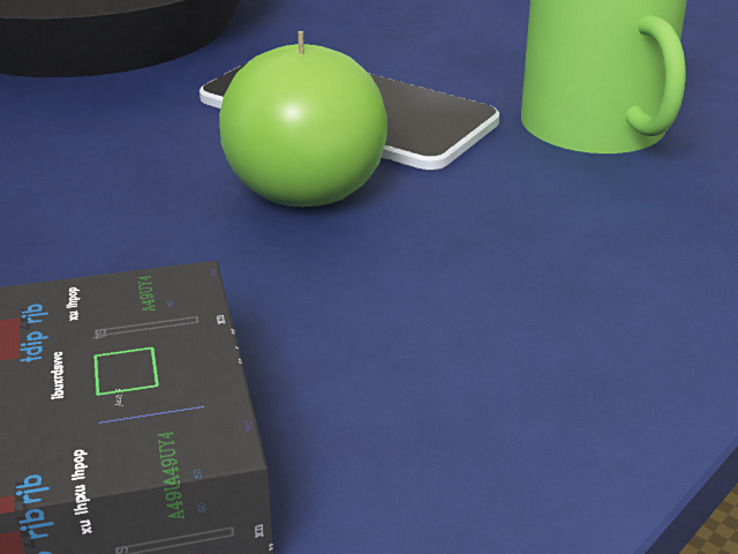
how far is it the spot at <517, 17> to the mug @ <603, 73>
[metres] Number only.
0.210

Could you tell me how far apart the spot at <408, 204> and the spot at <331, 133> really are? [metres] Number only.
0.066

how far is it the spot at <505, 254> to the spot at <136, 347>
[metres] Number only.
0.195

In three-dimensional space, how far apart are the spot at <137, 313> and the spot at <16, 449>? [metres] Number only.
0.073

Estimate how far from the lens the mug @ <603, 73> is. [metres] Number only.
0.565

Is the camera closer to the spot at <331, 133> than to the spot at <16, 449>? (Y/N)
N

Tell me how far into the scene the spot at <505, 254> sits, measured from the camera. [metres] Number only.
0.504

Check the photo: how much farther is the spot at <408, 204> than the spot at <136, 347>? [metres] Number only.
0.170

